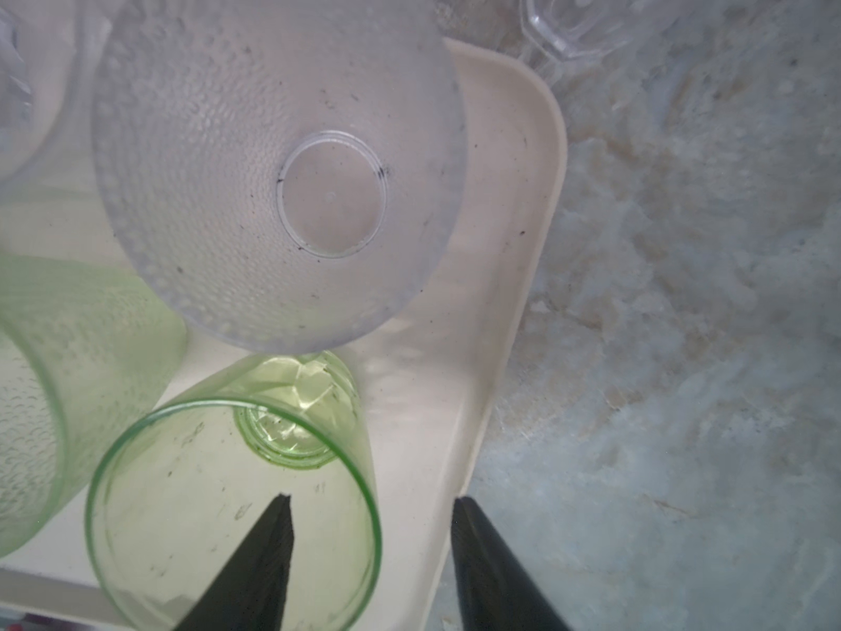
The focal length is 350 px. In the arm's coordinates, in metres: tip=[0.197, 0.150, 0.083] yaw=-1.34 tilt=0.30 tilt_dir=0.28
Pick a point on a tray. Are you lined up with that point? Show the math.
Tray: pixel (429, 364)
Spot straight below the gripper: (369, 517)
Error right in the picture ≈ 0.026 m
Error up in the picture ≈ 0.018 m
Picture right, in the arm's axes = (cos(yaw), sin(yaw)) = (cos(-1.34), sin(-1.34)) = (0.229, -0.973)
Picture up, in the arm's axes = (-sin(yaw), cos(yaw)) = (0.973, 0.229)
Move = error right × picture right + error up × picture up = 0.026 × (0.229, -0.973) + 0.018 × (0.973, 0.229) = (0.023, -0.021) m
Goal = tip + move = (0.197, 0.150) + (0.023, -0.021) = (0.220, 0.129) m
Distance to move = √(0.023² + (-0.021)²) = 0.031 m
Lined up (within 0.02 m)? 0.031 ≥ 0.02, so no
